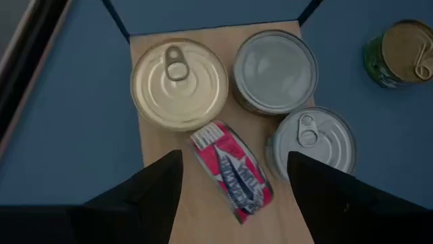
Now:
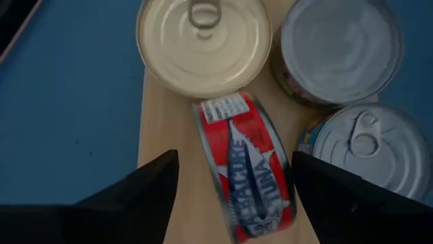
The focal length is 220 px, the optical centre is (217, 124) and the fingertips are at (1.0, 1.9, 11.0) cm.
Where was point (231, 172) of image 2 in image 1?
[224, 177]
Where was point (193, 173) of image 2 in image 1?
[193, 185]
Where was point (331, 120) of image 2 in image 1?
[282, 126]
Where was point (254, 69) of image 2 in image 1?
[220, 103]
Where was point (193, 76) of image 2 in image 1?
[179, 116]
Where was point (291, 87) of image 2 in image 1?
[250, 107]
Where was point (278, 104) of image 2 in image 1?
[244, 120]
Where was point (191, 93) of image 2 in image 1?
[180, 129]
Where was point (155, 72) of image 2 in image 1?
[149, 117]
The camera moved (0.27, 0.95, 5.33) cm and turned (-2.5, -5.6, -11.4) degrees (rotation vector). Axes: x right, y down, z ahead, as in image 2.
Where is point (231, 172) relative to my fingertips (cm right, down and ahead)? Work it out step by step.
Same point in image 1: (224, 177)
Lens distortion: small
Without the rotation = (224, 177) rotated by (2.5, 5.6, 11.4) degrees = (236, 170)
Shift in x = 236 - 231 = 5 px, too small to triangulate
Estimated depth: about 9.6 cm
Right of the camera = (x - centre x) * depth / focal length = (231 - 217) * 9.6 / 220 = 0.6 cm
Down from the camera = (y - centre y) * depth / focal length = (172 - 124) * 9.6 / 220 = 2.1 cm
From the fingertips = (right, down, depth) - fingertips = (0.6, 2.1, 9.6) - (1.0, 1.9, 11.0) = (-0.4, 0.2, -1.4) cm
Is that point where the fingertips would close? yes
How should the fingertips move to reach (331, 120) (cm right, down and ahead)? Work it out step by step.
Same point in image 1: (282, 126)
Lens distortion: small
Without the rotation = (282, 126) rotated by (2.5, 5.6, 11.4) degrees = (305, 132)
Shift in x = 305 - 331 = -26 px
Pixels from centre = 305 - 217 = 88 px
Depth = (focal length * move right - pixels from centre * move ahead) / shift = (220 * 0.27 - 88 * 5.33) / (-26) = (59.4 - 469.04) / (-26) = -409.64 / (-26) = 15.8 cm
Right of the camera = (x - centre x) * depth / focal length = (331 - 217) * 15.8 / 220 = 8.2 cm
Down from the camera = (y - centre y) * depth / focal length = (120 - 124) * 15.8 / 220 = -0.3 cm
From the fingertips = (right, down, depth) - fingertips = (8.2, -0.3, 15.8) - (1.0, 1.9, 11.0) = (7.2, -2.2, 4.8) cm
Is that point where the fingertips would close? no
